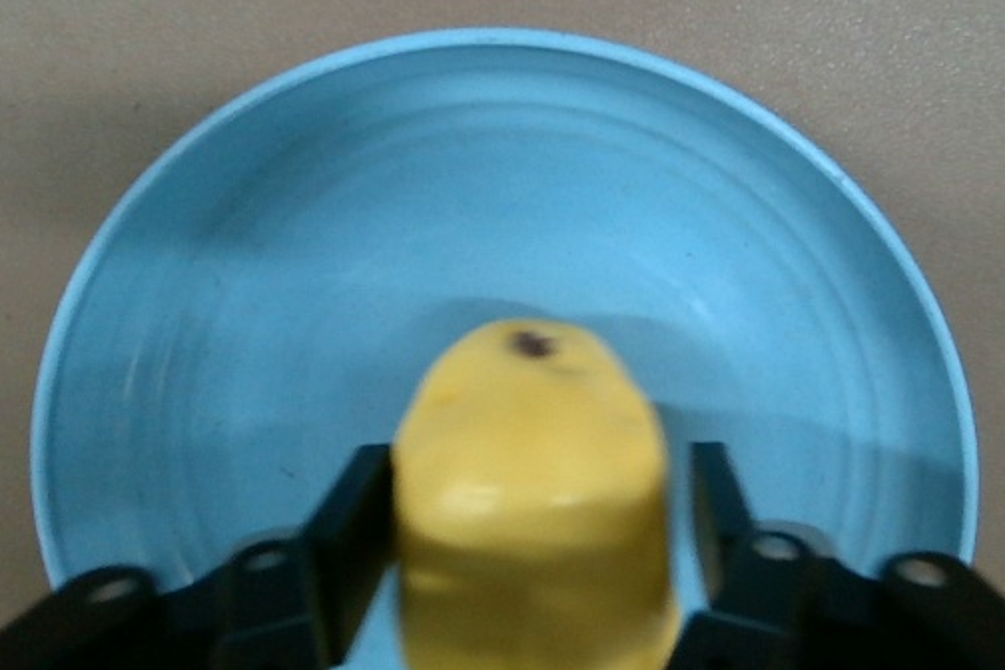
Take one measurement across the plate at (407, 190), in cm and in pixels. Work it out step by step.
Actual size ≈ 17.5 cm
Opposite edges: (63, 297), (946, 330)
Size in the image = √((946 - 63)² + (330 - 297)²) = 884 px
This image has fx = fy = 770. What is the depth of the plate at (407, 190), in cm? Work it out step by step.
Depth = focal length × actual size / size in the image = 770 × 17.5 / 884 = 15.2 cm
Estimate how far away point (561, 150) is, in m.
0.16
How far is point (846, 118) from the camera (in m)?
0.17
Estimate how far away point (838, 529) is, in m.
0.17
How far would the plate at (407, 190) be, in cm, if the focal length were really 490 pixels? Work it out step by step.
Depth = focal length × actual size / size in the image = 490 × 17.5 / 884 = 9.7 cm
